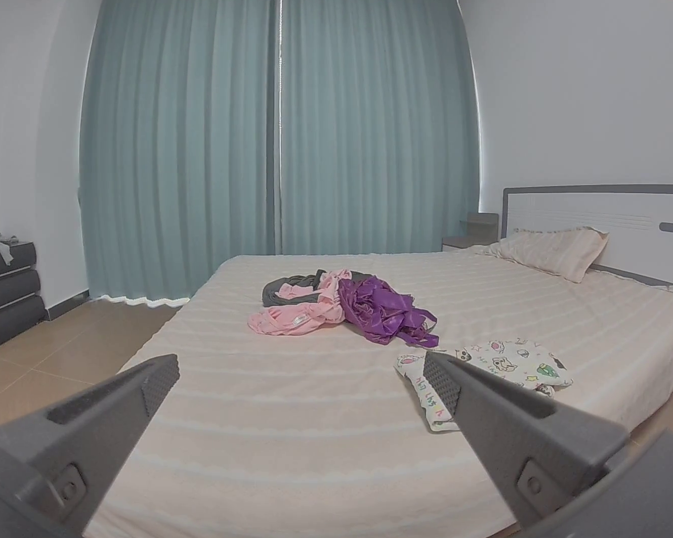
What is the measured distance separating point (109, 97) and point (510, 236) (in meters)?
3.084

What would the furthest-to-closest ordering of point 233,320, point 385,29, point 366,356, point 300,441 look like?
point 385,29
point 233,320
point 366,356
point 300,441

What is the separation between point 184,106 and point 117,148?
60.5 cm

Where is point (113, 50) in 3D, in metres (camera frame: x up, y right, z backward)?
(1.658, -1.701, -1.125)

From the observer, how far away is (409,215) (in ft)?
6.515

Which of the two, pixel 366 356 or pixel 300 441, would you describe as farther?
pixel 366 356

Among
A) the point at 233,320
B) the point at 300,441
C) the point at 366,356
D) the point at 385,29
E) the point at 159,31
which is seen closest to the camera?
the point at 300,441

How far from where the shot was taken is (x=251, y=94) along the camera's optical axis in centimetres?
151.1

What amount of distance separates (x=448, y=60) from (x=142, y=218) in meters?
2.806

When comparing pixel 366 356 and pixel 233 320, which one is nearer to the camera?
pixel 366 356

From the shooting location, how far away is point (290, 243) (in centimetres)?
183.6

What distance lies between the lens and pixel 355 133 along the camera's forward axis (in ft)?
5.727

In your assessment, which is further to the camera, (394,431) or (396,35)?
(396,35)

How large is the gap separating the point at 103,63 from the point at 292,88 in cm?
157.2

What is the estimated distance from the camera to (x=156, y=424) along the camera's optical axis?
314 millimetres

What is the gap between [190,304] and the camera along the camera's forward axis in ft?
2.572

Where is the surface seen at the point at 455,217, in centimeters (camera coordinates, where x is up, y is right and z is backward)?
(41.3, 102.0, -213.9)

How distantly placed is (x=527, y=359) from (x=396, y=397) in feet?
0.884

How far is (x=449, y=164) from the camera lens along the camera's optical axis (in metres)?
1.986

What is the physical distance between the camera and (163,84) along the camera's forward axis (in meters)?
1.335

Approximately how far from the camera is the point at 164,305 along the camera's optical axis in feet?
5.747

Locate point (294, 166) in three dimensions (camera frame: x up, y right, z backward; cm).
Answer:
(71.3, -28.5, -170.9)

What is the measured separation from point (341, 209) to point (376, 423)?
5.329 feet
